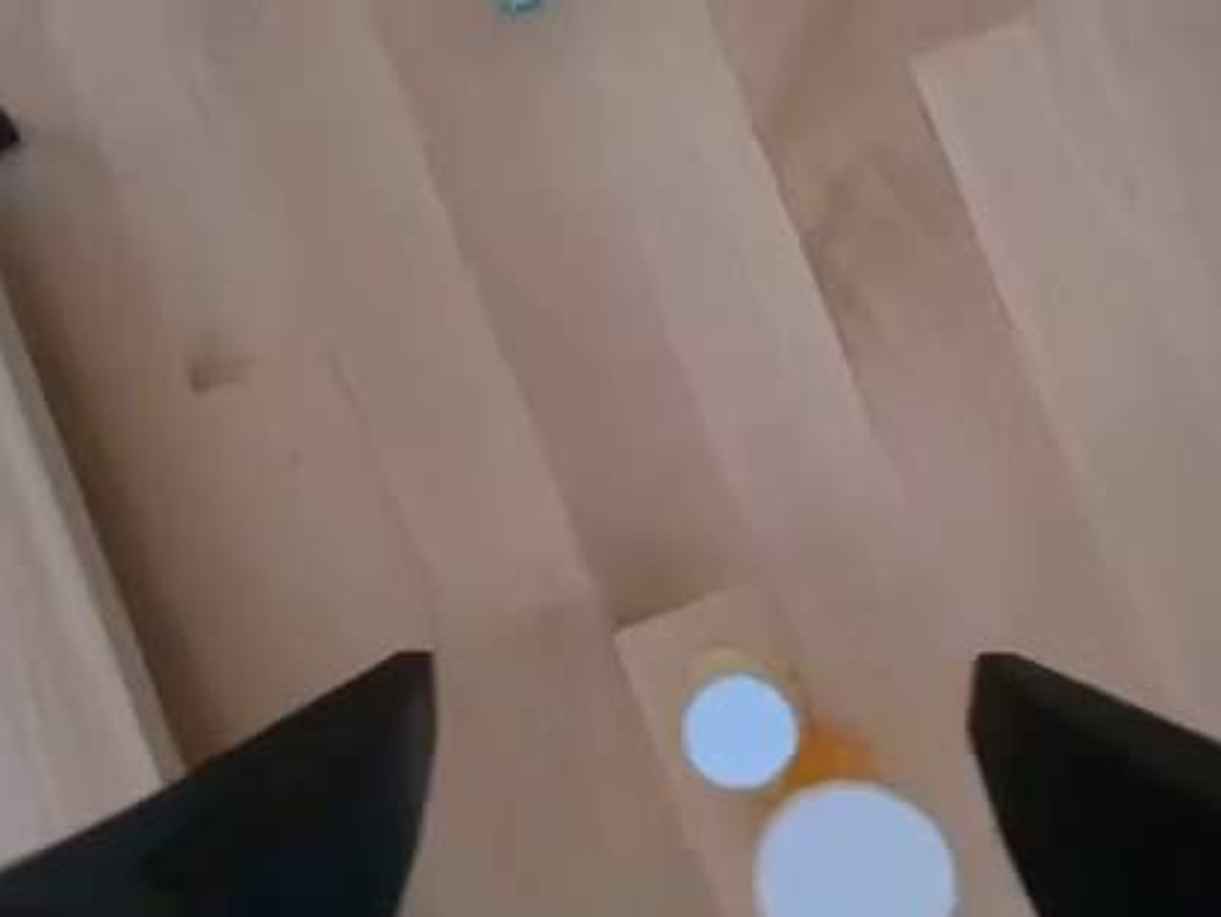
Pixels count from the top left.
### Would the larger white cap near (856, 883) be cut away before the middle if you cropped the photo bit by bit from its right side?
Yes.

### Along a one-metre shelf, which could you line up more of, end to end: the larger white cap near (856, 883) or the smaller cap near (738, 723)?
The smaller cap.

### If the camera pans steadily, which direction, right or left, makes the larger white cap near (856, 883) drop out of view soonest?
Left.

